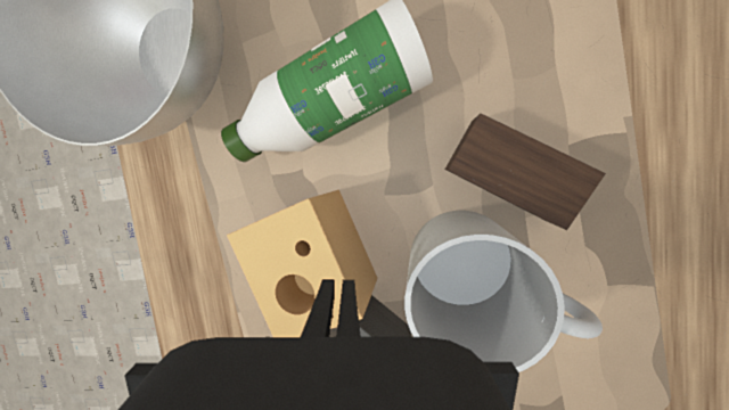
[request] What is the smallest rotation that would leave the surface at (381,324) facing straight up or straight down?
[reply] ~90°
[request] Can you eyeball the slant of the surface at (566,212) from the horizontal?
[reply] ~0°
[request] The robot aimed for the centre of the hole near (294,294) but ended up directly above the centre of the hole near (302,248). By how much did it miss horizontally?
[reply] ~3.2 centimetres
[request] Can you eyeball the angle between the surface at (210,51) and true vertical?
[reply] ~13°
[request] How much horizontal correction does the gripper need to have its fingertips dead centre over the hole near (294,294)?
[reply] ~4.2 centimetres
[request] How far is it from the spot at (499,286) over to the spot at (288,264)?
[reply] ~16.3 centimetres
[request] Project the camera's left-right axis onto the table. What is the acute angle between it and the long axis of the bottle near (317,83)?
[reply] ~26°
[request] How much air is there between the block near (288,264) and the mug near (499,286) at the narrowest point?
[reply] ~3.0 centimetres
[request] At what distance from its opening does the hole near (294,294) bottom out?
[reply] ~3.2 centimetres
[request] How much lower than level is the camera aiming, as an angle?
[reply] ~77°
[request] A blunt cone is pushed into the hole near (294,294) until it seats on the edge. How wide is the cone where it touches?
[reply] ~2.8 centimetres
